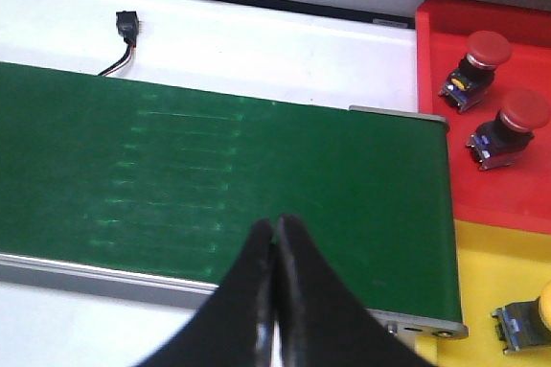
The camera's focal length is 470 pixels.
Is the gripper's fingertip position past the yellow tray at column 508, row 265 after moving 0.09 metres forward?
no
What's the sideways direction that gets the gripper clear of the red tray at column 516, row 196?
left
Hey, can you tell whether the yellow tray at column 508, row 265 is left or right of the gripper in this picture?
right
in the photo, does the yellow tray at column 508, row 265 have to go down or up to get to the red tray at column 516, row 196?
up
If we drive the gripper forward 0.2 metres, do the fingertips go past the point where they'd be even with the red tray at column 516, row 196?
no
